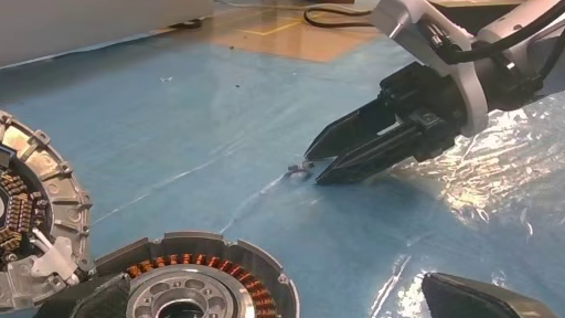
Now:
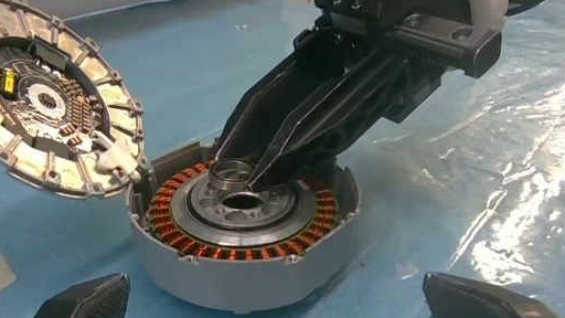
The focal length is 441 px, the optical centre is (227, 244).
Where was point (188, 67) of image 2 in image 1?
[120, 125]
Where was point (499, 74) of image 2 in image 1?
hidden
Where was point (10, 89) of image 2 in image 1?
out of view
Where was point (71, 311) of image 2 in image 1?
on the gripper
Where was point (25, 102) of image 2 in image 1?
out of view
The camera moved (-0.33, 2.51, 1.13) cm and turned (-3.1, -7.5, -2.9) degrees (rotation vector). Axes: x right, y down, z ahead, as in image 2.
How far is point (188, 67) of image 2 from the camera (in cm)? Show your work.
In image 1: (120, 125)
Lens distortion: small
Without the rotation = (120, 125) rotated by (3.1, 7.5, 2.9) degrees = (185, 98)
Disparity in y = 98 − 67 = 31 px
Pixels from centre = 98 − 244 = -146 px
Depth = (focal length × move down − pixels from centre × move ahead) ÷ disparity = (441 × 2.51 − (-146) × 1.13) ÷ 31 = (1106.91 − (-164.98)) ÷ 31 = 1271.89 ÷ 31 = 41.0 cm
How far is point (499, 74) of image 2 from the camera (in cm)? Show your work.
In image 1: hidden, so can't triangulate
Depth by eye ≈ 36.0 cm
